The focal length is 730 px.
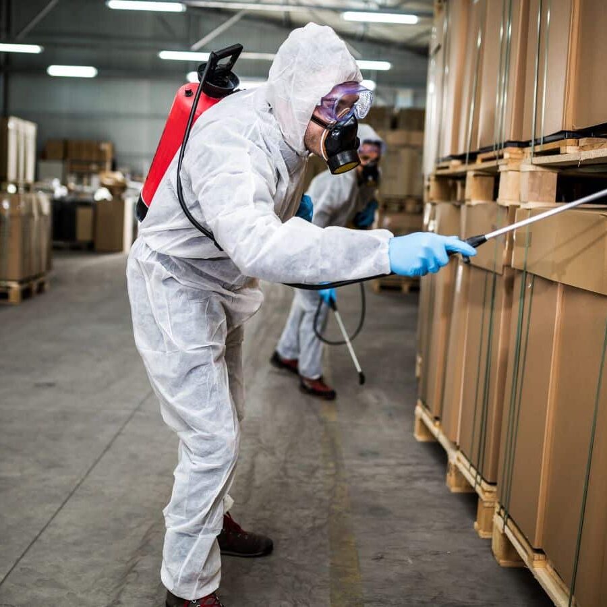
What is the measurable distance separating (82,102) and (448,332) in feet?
64.5

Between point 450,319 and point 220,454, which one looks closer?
point 220,454

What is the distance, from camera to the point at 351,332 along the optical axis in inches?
305

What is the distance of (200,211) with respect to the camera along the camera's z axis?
2.19m

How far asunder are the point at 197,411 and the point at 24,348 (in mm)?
4514

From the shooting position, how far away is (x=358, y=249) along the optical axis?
77.0 inches

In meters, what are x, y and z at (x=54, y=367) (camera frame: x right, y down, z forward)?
(-1.96, 0.51, 5.71)

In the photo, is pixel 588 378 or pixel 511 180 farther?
pixel 511 180

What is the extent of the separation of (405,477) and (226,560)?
1.25 m

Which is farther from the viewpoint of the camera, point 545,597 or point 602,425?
point 545,597

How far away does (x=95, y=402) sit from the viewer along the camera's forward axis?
4.85 meters

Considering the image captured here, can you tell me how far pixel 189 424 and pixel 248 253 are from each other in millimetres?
719

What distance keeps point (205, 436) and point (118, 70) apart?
20.2 m

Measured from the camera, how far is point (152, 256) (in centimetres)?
237

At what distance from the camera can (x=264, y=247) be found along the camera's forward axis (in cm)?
191

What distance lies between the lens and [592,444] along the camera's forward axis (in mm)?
2105

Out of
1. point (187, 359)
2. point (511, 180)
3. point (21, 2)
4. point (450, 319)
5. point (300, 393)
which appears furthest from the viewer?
point (21, 2)

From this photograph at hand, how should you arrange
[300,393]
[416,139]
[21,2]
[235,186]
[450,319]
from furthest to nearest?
1. [21,2]
2. [416,139]
3. [300,393]
4. [450,319]
5. [235,186]

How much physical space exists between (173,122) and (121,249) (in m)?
13.4

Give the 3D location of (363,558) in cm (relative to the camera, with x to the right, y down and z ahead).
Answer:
(24, 101, 289)

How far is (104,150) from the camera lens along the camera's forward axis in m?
20.5

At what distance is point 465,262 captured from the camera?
3422 mm

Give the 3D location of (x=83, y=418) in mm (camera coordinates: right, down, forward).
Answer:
(-1362, 713, 4508)
